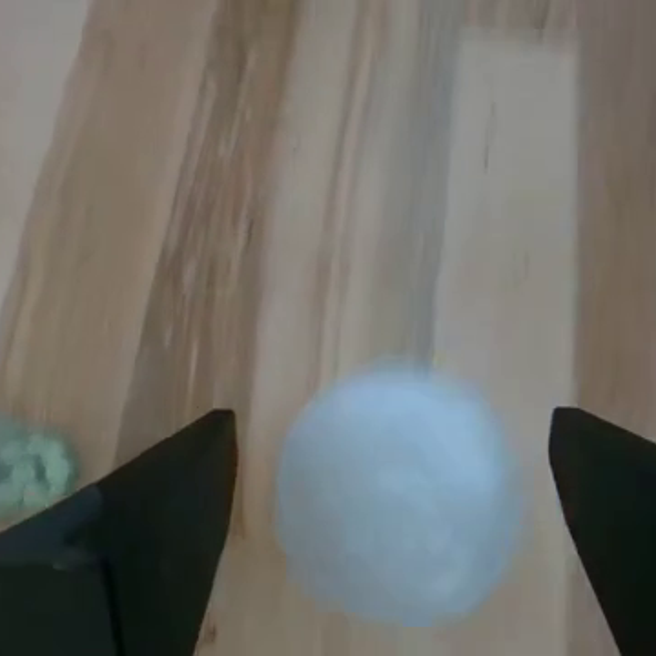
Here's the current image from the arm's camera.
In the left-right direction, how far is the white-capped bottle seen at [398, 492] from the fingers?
Right by 0.003 meters.

